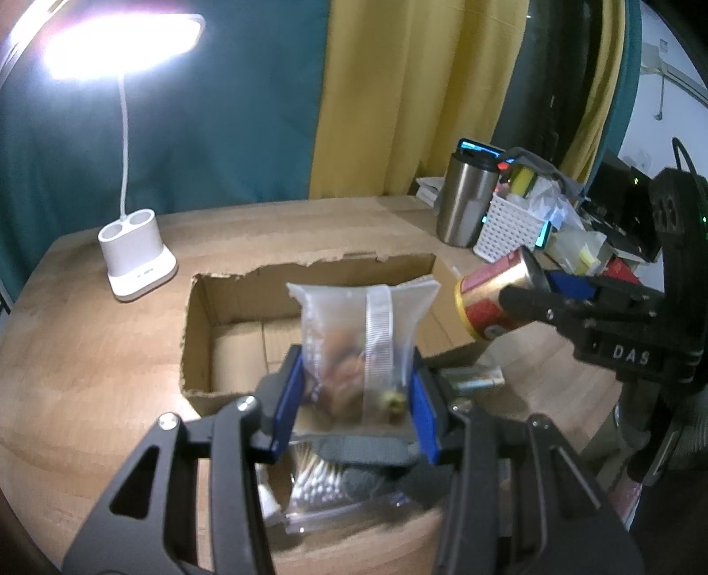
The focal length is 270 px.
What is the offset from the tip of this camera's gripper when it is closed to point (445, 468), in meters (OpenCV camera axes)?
(0.059, 0.081, 0.007)

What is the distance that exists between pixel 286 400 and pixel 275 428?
12 mm

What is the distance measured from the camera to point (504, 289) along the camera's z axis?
0.494 feet

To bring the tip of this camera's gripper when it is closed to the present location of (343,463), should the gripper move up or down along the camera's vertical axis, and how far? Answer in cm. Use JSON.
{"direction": "down", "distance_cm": 7.8}

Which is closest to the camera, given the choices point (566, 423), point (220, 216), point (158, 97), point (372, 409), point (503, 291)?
point (372, 409)

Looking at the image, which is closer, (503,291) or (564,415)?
(503,291)

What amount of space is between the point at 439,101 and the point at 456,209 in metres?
0.304

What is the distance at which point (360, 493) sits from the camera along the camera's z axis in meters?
0.136

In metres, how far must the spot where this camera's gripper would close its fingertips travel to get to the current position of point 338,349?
0.033

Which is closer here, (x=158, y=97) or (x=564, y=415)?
(x=564, y=415)

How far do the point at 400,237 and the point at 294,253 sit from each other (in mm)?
182

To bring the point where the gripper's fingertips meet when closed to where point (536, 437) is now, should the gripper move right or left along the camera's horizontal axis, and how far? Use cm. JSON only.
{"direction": "right", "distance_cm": 5.3}

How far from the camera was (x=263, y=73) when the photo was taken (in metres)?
0.311

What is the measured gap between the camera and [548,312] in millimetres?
122

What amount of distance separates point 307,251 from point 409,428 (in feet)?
1.044

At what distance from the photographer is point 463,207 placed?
1.310 ft

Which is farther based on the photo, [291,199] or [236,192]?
[291,199]

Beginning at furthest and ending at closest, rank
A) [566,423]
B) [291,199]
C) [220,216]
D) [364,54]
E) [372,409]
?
[291,199] > [220,216] > [364,54] > [566,423] > [372,409]

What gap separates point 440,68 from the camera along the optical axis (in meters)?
0.411

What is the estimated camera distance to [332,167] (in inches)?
19.24

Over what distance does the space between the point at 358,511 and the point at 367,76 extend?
1.853ft

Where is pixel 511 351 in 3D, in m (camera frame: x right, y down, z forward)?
(0.192, 0.079, 0.283)

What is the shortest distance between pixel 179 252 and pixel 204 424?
36.2cm

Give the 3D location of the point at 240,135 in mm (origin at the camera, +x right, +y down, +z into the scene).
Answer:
(-190, -255, 376)

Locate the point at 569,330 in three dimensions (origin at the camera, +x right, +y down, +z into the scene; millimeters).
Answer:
(110, 22, 104)

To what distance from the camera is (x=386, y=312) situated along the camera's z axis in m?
0.107

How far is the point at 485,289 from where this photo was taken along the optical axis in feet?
0.540
